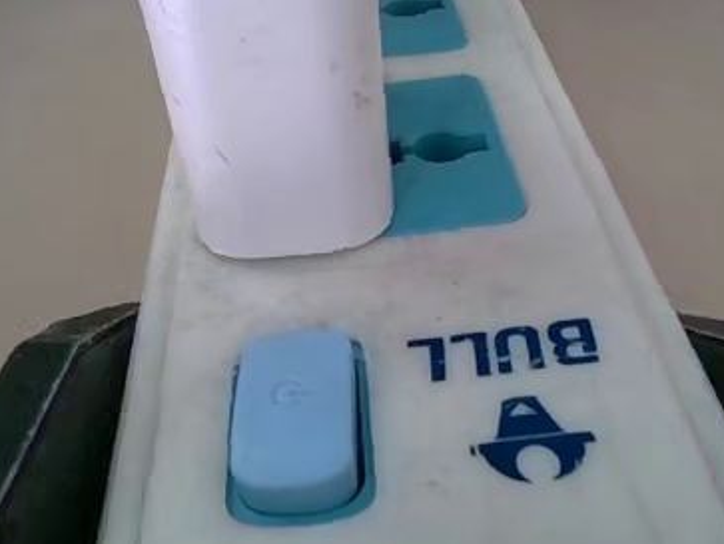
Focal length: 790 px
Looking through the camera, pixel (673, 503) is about 6.5 centimeters away.
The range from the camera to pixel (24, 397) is 7.0 centimeters.
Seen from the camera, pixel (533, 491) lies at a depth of 6.7 centimeters.
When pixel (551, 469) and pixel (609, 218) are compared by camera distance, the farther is pixel (609, 218).
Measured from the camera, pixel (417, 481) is 6.8 centimeters away.
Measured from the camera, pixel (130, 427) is 7.3 centimeters away.
